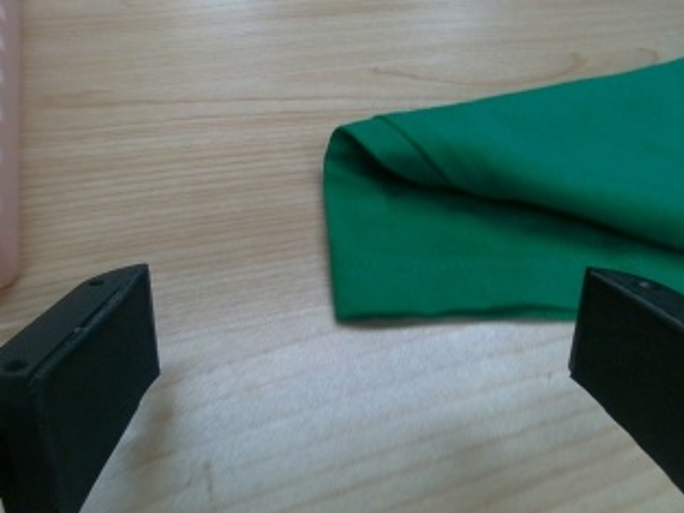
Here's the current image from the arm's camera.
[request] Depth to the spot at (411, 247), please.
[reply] It's roughly 14.1 centimeters from the lens.
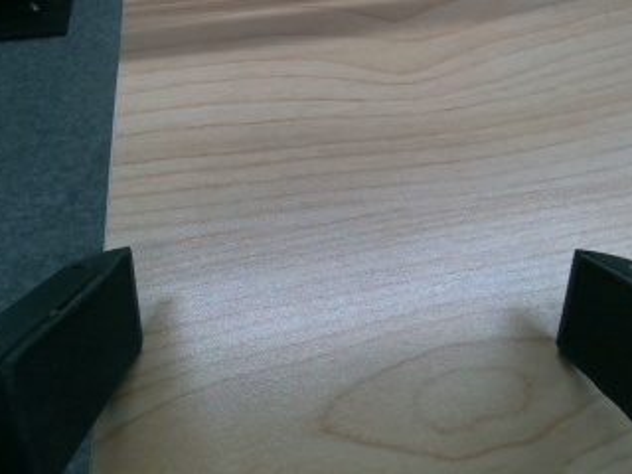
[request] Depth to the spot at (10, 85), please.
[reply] It's roughly 103.8 centimeters from the lens.
